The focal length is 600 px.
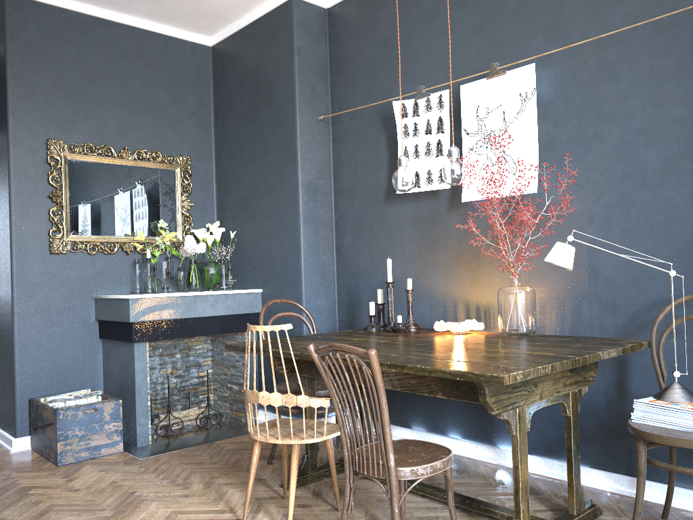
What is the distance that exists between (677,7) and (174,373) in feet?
12.6

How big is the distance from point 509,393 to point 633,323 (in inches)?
38.3

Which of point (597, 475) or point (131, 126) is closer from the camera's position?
point (597, 475)

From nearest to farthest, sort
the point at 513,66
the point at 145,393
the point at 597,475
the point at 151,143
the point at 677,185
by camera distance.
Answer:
the point at 677,185 → the point at 597,475 → the point at 513,66 → the point at 145,393 → the point at 151,143

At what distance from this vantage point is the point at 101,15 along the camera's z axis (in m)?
4.27

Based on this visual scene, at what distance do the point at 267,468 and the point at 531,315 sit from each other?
64.7 inches

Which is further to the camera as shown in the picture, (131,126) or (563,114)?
(131,126)

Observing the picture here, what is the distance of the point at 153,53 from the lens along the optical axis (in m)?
4.55

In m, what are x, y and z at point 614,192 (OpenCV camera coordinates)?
(1.24, -0.36, 2.78)

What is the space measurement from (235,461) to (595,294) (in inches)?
84.7

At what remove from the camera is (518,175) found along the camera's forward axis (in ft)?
9.96

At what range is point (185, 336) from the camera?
158 inches

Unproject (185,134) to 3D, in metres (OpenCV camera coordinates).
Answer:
(-1.26, -1.06, 4.70)

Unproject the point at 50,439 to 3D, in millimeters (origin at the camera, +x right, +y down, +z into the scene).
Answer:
(-1751, 1006, 3548)

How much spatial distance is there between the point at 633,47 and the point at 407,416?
238 cm

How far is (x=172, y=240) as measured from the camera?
4.51 meters

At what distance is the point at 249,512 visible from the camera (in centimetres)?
268

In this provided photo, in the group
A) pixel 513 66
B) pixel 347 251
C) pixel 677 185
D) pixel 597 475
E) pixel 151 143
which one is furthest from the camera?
pixel 151 143

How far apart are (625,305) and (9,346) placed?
12.1ft

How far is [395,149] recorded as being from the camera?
3.80 meters

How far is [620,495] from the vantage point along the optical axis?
2731 mm

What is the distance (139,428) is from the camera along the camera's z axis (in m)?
3.81

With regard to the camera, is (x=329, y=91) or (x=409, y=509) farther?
(x=329, y=91)
